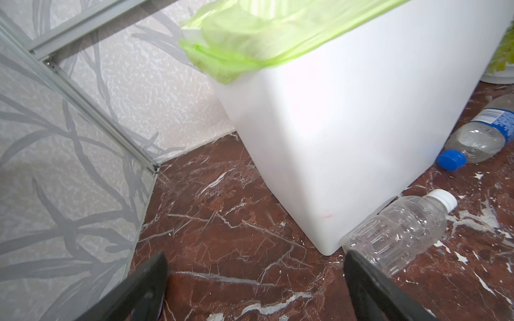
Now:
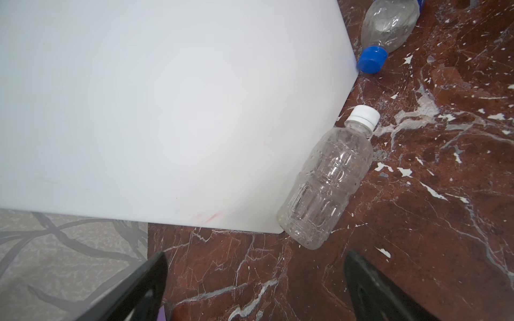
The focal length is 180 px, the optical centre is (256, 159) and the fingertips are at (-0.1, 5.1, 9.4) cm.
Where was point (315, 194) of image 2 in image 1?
[397, 240]
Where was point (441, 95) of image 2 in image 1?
[502, 215]
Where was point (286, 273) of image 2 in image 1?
[323, 292]
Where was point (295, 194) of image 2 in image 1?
[376, 231]
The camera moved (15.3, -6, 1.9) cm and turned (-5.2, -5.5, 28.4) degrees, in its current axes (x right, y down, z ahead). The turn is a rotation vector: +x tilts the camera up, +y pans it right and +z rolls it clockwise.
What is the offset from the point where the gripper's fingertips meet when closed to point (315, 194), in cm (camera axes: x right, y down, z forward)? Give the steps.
Match in image 1: (397, 240)
Lens distortion: small
Without the rotation = (397, 240) rotated by (5.2, 5.5, -28.4) degrees = (444, 143)
Shift in x = 444 − 315 = 129 px
Pixels from centre = 444 − 256 = 188 px
Depth = (focal length × move right − pixels from centre × move ahead) ÷ shift = (180 × 15.3 − 188 × 1.9) ÷ 129 = (2754 − 357.2) ÷ 129 = 2396.8 ÷ 129 = 18.6 cm
Right of the camera ≈ 6.1 cm
Down from the camera ≈ 3.4 cm
From the fingertips = (right, down, depth) − fingertips = (6.1, 3.4, 18.6) − (-0.1, 5.1, 9.4) = (6.2, -1.7, 9.2) cm
Would the fingertips close on that exact spot? no
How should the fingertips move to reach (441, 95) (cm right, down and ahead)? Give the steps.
Match in image 1: (502, 215)
Lens distortion: small
Without the rotation = (502, 215) rotated by (5.2, 5.5, -28.4) degrees = (554, 58)
Shift in x = 554 − 441 = 113 px
Pixels from centre = 554 − 256 = 298 px
Depth = (focal length × move right − pixels from centre × move ahead) ÷ shift = (180 × 15.3 − 298 × 1.9) ÷ 113 = (2754 − 566.2) ÷ 113 = 2187.8 ÷ 113 = 19.4 cm
Right of the camera ≈ 20.0 cm
Down from the camera ≈ -6.5 cm
From the fingertips = (right, down, depth) − fingertips = (20.0, -6.5, 19.4) − (-0.1, 5.1, 9.4) = (20.1, -11.6, 10.0) cm
Would the fingertips close on that exact spot? no
